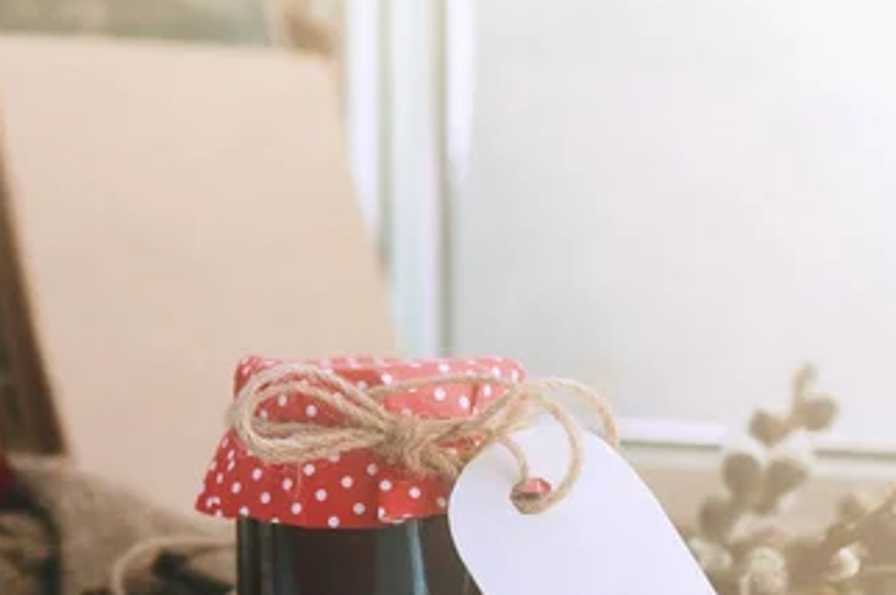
Is the beige book cover at pixel 171,234 in excess of 80cm from the lens?

Yes.

Estimate how far from the lens the spot at pixel 521,432 is. Measure in centimetres. Reply in plain English.

The spot at pixel 521,432 lies at roughly 72.4cm from the camera.

am i right that the spot at pixel 516,504 is further from camera than the spot at pixel 201,376

No.

Please tell me the depth of the spot at pixel 421,196 as seen from the camera. Measure in centimetres. Reply in plain English.

Relative to the camera, the spot at pixel 421,196 sits at a depth of 113.6cm.

Find the distance between the spot at pixel 201,376 and the beige book cover at pixel 171,234. Measure in centimetres. Reply in plain English.

As the crow flies, the spot at pixel 201,376 to the beige book cover at pixel 171,234 is 5.7cm.

distance the spot at pixel 516,504 and the spot at pixel 421,196
Measure in centimetres. Reply in plain English.

The distance separating the spot at pixel 516,504 and the spot at pixel 421,196 is roughly 43.7cm.

